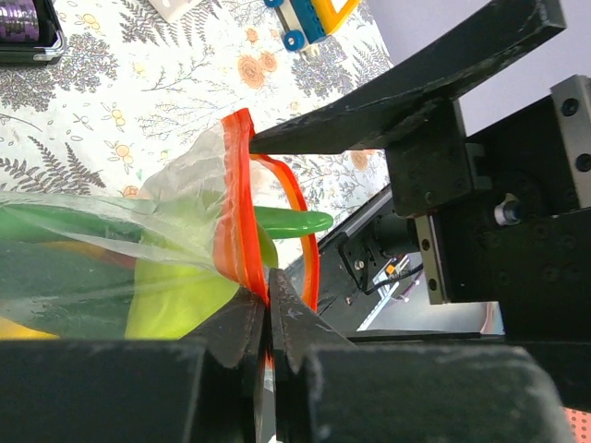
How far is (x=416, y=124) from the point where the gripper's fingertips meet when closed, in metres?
0.103

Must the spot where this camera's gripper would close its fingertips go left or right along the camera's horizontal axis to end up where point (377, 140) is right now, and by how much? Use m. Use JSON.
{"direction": "right", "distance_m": 0.051}

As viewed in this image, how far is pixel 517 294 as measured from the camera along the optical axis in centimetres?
15.1

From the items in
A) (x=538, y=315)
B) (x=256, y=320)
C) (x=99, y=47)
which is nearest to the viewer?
(x=256, y=320)

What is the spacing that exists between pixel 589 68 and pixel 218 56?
1.883 ft

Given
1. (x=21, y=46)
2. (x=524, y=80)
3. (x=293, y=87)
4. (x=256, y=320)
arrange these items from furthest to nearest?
1. (x=524, y=80)
2. (x=293, y=87)
3. (x=21, y=46)
4. (x=256, y=320)

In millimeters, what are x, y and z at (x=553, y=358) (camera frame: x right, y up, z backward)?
(81, -43, -127)

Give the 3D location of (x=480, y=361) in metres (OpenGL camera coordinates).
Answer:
(0.016, -0.012, -0.034)

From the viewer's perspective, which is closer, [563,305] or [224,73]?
[563,305]

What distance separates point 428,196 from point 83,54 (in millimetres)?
342

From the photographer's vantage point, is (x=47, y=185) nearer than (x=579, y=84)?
No

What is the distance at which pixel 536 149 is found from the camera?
16.1cm

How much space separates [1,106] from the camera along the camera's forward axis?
305 millimetres

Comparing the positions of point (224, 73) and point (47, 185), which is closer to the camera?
point (47, 185)

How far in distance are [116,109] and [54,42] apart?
0.252ft

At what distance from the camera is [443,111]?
17.9 cm

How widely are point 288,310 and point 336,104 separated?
9.8cm

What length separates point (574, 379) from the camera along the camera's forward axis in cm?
12.2

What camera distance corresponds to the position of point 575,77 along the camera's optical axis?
0.139 metres

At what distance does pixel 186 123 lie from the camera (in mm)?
423

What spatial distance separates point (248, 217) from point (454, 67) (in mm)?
94

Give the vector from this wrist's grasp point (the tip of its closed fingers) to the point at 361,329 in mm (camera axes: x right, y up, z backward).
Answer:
(101, -128, -403)

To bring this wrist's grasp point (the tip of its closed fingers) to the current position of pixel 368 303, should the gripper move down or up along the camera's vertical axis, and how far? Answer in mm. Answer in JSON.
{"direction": "down", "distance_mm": 96}

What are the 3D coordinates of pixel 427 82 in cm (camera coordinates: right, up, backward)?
(5.0, 5.3, -15.4)

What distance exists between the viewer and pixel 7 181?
298 mm

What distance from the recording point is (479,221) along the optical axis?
182 mm

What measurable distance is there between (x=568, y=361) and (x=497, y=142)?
0.091 m
